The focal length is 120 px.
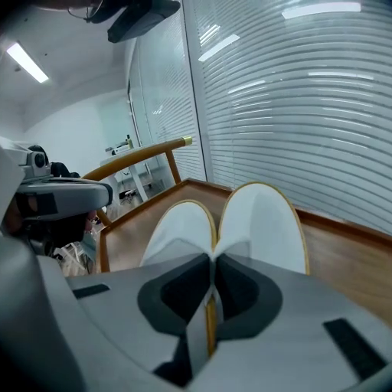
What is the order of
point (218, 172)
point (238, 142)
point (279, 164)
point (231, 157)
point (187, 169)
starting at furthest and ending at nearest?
point (187, 169), point (218, 172), point (231, 157), point (238, 142), point (279, 164)

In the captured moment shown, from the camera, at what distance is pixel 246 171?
1.317ft

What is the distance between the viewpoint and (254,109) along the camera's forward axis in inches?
10.73

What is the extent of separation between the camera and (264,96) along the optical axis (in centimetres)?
22.8

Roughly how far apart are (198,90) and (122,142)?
156.8 centimetres

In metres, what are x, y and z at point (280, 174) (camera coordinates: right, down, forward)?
(0.255, -0.068, 0.294)

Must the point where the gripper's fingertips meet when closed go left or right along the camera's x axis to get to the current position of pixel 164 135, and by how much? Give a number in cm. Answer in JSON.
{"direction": "left", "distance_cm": 28.1}

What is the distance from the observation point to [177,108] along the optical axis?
57.6 cm

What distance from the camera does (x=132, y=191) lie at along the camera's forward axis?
210.8 cm

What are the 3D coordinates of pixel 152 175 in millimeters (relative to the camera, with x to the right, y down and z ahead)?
(-947, -431, 2434)

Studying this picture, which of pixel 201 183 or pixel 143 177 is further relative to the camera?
pixel 143 177

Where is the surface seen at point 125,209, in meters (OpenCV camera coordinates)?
(-1.101, 0.206, 1.709)

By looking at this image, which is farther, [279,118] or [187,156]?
[187,156]

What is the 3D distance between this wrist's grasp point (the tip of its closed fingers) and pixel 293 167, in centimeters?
32.8

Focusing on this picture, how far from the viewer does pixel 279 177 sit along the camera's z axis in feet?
0.99

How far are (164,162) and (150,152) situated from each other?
1.03 metres

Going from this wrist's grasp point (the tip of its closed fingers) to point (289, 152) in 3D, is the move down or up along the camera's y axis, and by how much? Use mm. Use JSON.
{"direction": "up", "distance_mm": 174}

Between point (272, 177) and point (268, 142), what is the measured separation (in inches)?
4.45

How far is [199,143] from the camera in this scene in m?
0.51

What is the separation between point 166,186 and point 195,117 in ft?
3.98

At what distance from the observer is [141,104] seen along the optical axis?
1.19m

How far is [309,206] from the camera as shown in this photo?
24.3 centimetres

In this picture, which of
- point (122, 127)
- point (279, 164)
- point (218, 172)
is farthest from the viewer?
point (122, 127)

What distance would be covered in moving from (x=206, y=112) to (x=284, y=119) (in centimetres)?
32.2

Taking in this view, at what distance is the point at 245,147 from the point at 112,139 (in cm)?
325.8

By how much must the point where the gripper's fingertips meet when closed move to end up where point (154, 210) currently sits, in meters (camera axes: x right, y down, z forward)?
(-0.114, -0.016, 0.185)

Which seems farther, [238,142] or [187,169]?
[187,169]
